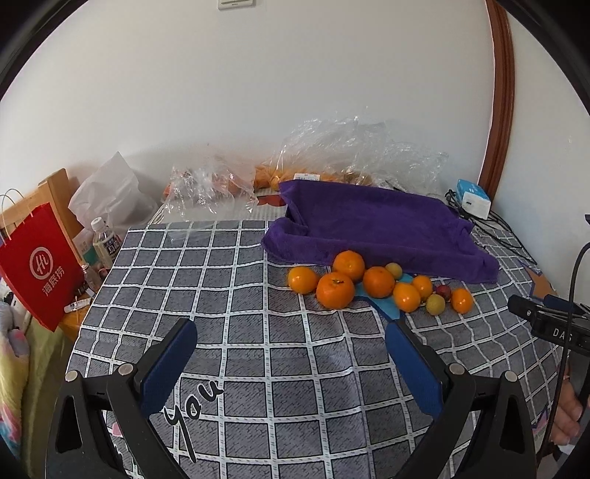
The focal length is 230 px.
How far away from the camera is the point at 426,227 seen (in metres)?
0.38

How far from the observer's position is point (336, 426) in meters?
0.15

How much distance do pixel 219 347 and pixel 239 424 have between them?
0.08 meters

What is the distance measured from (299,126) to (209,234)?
31.1 cm

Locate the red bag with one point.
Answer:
(41,265)

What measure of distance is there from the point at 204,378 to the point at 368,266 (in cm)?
23.6

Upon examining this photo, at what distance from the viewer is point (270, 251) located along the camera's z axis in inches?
11.86

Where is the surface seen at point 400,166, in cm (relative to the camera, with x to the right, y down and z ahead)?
(26.4, -21.8, 47.6)

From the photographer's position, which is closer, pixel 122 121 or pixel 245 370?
pixel 245 370

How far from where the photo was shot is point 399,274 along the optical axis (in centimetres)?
27.3

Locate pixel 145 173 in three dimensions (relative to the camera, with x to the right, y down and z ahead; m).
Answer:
(-0.420, -0.237, 0.525)

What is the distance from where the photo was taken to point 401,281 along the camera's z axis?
11.00 inches

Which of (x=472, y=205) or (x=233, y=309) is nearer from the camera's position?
(x=233, y=309)

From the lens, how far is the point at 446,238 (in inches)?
13.80

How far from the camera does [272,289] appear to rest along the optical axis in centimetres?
26.5

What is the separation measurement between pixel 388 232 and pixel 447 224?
14.9cm

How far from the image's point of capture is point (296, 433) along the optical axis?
14.3 cm

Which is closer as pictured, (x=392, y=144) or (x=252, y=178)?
(x=252, y=178)
